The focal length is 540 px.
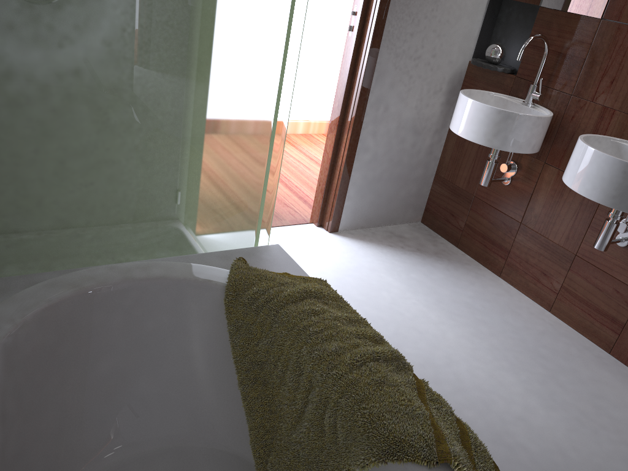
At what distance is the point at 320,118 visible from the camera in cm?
448

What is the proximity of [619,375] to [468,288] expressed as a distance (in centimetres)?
72

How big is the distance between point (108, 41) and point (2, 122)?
29 cm

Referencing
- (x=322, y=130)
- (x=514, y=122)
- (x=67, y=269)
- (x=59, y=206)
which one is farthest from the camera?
(x=322, y=130)

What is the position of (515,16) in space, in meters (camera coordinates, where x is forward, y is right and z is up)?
(2.72, 1.01, 1.09)

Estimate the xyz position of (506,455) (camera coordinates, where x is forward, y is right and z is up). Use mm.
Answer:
(1733, 613, -701)

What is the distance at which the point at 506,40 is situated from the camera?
278 cm

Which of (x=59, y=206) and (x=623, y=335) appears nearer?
(x=59, y=206)

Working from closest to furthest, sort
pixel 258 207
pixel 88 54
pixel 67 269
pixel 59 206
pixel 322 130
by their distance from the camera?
pixel 88 54 → pixel 59 206 → pixel 67 269 → pixel 258 207 → pixel 322 130

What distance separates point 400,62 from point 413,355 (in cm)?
140

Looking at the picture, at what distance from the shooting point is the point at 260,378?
1.34 meters

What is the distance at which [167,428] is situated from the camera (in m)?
1.46

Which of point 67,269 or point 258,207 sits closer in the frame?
point 67,269

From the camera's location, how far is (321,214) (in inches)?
115

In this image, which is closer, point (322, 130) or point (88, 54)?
point (88, 54)

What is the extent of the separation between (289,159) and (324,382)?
2778 millimetres

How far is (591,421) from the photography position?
1952 millimetres

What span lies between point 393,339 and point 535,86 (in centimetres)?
132

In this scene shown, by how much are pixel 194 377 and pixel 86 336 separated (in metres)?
0.31

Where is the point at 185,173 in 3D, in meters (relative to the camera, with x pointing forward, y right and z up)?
(1.48, -0.35, 0.17)

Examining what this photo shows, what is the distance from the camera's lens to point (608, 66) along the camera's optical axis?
7.37 ft

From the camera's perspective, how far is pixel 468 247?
9.76 feet

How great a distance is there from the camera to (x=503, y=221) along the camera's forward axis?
9.05ft
